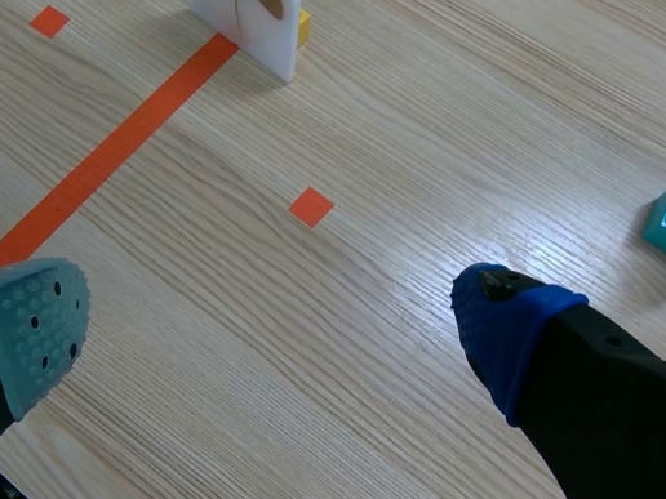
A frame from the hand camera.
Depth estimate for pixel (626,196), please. Depth: 32.1 cm.
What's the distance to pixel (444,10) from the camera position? Approximately 35.9 cm.
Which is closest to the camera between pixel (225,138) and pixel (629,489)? Pixel (629,489) is closer.
